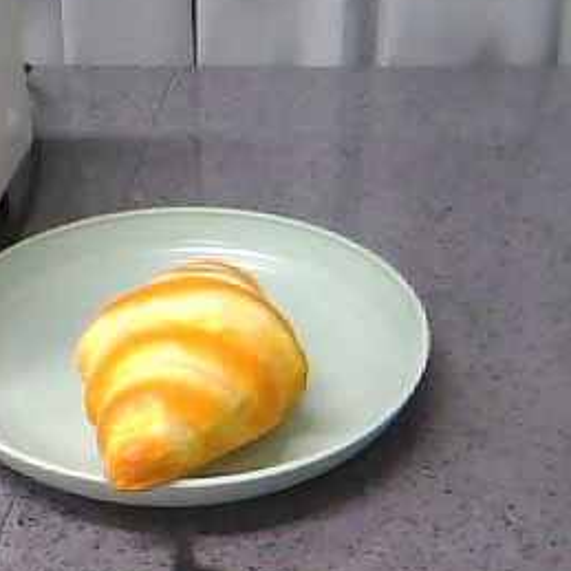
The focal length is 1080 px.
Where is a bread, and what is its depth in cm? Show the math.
Pixel: (192, 367)
Edge pixels: (89, 418), (283, 317)
Span in the image = sqrt((283 - 89)**2 + (418 - 317)**2) = 219 px
Real span ~ 7.6 cm
Depth = focal length * real span / span in the image = 1080 * 7.6 / 219 = 37.5 cm
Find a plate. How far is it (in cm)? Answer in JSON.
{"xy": [7, 329], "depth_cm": 46.0}
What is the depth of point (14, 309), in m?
0.467
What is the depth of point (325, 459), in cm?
35.9
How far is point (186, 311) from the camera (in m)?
0.370
